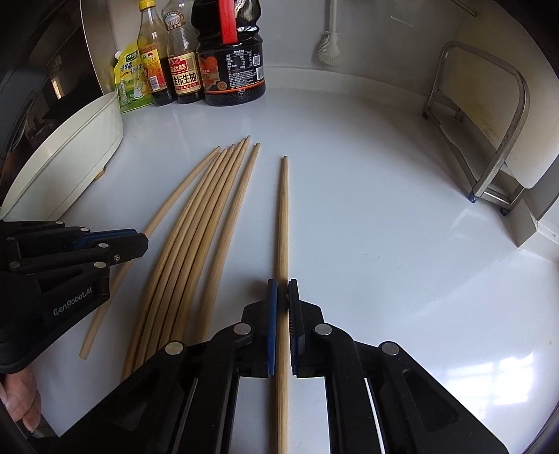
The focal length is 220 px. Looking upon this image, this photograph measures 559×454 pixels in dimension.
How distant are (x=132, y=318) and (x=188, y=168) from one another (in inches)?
5.87

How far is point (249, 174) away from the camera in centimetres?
18.2

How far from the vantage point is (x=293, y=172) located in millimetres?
185

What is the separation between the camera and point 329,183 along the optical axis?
17.7 cm

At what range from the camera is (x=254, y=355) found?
0.066 m

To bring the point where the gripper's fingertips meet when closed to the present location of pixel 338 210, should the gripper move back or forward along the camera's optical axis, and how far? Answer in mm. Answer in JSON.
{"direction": "forward", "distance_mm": 32}

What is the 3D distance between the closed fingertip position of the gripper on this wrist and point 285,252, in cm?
3.0

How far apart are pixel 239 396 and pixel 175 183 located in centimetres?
18.5

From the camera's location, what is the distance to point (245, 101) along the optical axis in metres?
0.274

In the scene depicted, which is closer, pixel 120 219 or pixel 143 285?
pixel 143 285

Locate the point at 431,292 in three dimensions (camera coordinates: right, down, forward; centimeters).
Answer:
(10.7, 3.9, 12.2)

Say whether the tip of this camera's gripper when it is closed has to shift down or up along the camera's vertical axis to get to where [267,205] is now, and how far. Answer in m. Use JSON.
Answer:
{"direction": "up", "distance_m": 0.062}

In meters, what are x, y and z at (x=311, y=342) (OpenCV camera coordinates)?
(0.011, 0.038, 0.072)

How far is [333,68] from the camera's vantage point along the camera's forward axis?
0.272 metres

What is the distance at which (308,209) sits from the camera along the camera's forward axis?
16.2cm

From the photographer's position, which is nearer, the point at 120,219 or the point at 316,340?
the point at 316,340

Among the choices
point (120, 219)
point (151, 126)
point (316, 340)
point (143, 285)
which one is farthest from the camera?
point (151, 126)

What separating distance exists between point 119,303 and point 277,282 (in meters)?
0.121

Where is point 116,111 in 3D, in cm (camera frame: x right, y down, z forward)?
(-23.9, -18.4, 20.1)

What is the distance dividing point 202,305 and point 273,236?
0.066 meters

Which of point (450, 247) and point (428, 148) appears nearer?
point (450, 247)

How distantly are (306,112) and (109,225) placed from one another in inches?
10.75

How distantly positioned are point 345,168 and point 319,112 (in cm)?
12.6

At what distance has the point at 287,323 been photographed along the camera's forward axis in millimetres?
116

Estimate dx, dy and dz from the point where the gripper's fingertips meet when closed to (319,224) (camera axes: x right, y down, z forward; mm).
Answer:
(27, -46, 25)

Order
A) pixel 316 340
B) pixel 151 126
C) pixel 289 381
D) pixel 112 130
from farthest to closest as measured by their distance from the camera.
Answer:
pixel 151 126 > pixel 112 130 > pixel 289 381 > pixel 316 340

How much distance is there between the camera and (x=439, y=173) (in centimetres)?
19.1
